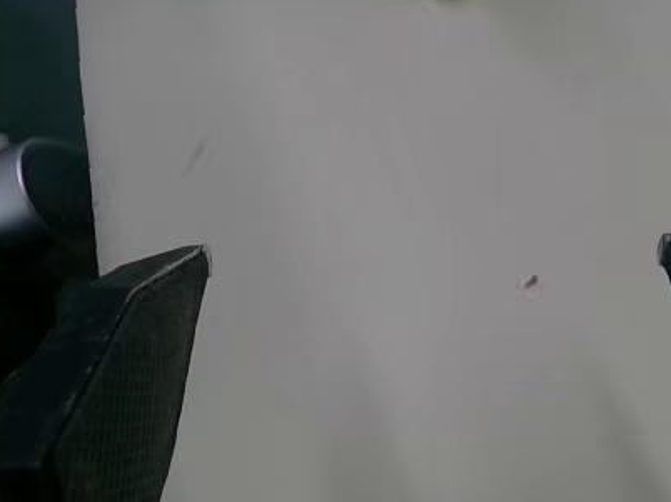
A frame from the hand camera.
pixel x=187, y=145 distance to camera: 28.3 cm
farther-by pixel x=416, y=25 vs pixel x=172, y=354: 21.6 cm
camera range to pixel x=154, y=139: 28.5 cm
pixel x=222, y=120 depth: 28.7 cm
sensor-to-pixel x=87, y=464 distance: 6.5 cm
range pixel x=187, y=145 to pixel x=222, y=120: 1.9 cm
